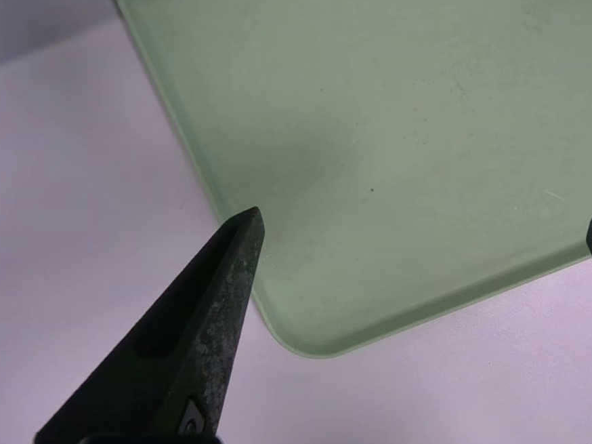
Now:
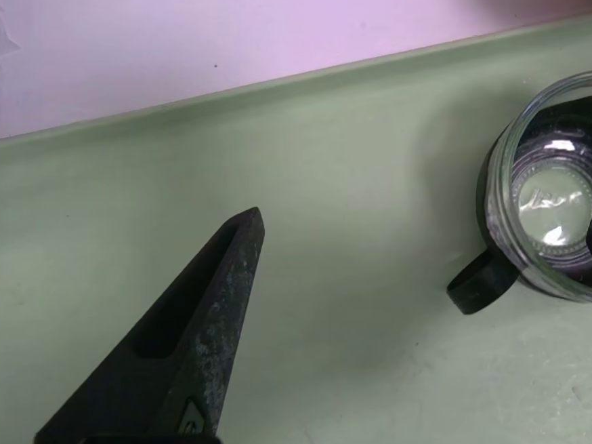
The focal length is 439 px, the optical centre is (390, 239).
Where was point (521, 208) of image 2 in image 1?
out of view
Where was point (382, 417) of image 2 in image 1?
[506, 68]
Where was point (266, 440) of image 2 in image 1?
[430, 91]
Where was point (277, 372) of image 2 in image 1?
[433, 42]
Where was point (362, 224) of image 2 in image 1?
out of view
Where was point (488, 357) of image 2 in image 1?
[576, 19]
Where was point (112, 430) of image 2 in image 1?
on the gripper
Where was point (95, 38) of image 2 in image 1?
out of view
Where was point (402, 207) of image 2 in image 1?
out of view
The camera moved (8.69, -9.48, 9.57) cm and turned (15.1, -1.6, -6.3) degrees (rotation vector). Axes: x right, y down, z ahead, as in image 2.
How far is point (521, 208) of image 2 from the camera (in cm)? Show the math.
Same point in image 1: out of view, so can't triangulate
Estimated depth ~ 18.5 cm
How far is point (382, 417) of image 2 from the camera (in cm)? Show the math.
Same point in image 1: (506, 68)
Lens distortion: small
With the camera's turn undone = (506, 68) rotated by (-15.1, 1.6, 6.3) degrees = (523, 204)
Parallax in y = 204 - 417 = -213 px
Pixels from centre = 204 - 239 = -35 px
Depth = (focal length * move down - pixels from centre * move ahead) / parallax = (439 * (-9.48) - (-35) * 9.57) / (-213) = (-4161.72 - (-334.95)) / (-213) = -3826.77 / (-213) = 18.0 cm
